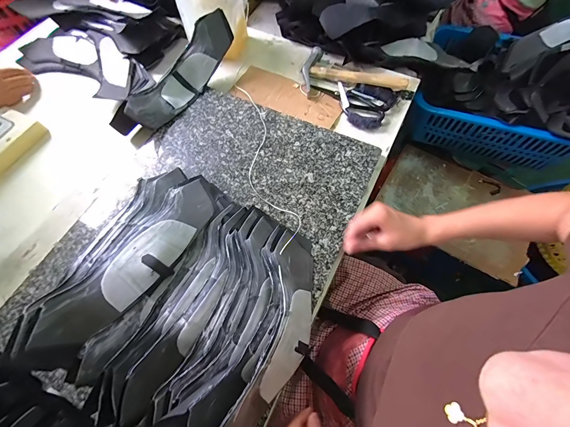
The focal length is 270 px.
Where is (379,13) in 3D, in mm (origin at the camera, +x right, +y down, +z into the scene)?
(212, -450, 617)

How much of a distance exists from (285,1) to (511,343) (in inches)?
32.00

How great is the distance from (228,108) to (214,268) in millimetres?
369

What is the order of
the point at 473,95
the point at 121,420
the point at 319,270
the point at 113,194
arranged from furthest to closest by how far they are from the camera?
1. the point at 473,95
2. the point at 113,194
3. the point at 319,270
4. the point at 121,420

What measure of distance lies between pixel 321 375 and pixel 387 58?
724 millimetres

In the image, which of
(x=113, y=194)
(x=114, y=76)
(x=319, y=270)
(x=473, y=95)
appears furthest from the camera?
(x=473, y=95)

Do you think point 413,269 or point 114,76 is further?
point 413,269

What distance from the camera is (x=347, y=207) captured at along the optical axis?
0.497 m

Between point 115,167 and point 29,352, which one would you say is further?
point 115,167

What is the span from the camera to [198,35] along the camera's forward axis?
0.593 metres

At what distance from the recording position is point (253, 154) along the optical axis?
0.551 m

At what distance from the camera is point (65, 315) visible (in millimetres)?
356

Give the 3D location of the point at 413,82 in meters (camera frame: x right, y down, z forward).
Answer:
(0.296, -0.301, 0.632)

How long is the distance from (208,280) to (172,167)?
265 mm

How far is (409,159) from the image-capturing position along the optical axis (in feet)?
3.054

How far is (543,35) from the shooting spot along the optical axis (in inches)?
24.93

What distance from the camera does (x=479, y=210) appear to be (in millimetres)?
411

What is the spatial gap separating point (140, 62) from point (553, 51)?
0.985 m

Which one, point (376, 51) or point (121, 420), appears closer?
point (121, 420)

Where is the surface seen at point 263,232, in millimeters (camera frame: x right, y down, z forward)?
(-36, 32, 453)

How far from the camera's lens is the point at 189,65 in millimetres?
595

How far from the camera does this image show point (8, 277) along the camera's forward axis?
1.570 feet

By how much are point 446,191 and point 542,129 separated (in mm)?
275
